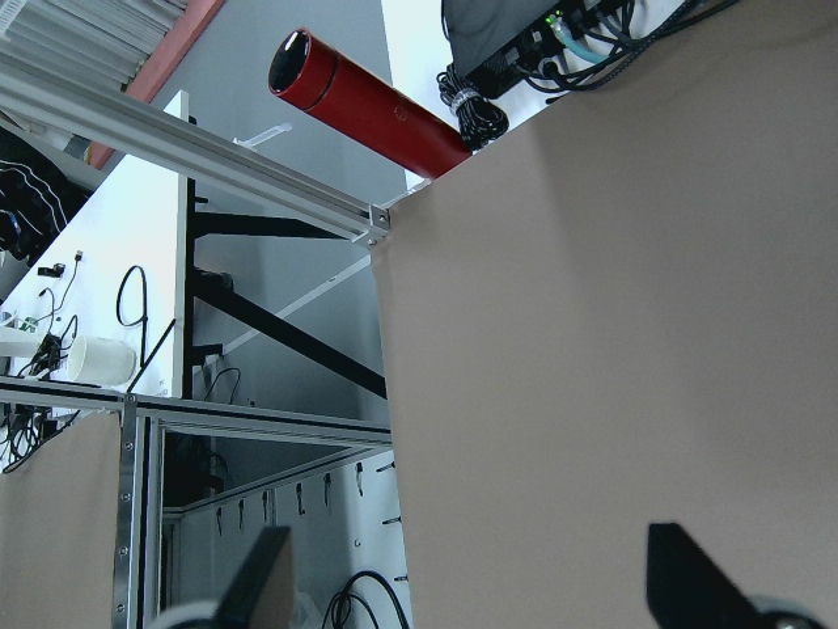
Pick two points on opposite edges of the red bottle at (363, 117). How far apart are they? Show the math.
True span ≈ 6.5 cm
Opposite edges: (350, 138), (385, 84)
Span in the image = √((385 − 350)² + (138 − 84)²) = 64 px
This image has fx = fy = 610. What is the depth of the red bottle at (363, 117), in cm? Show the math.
Distance = focal length × true span ÷ span in the image = 610 × 6.5 ÷ 64 = 62.0 cm
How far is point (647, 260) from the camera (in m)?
0.468
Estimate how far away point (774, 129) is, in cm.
42.1
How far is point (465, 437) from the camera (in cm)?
57.7
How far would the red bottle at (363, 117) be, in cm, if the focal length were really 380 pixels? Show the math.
Distance = focal length × true span ÷ span in the image = 380 × 6.5 ÷ 64 = 38.6 cm
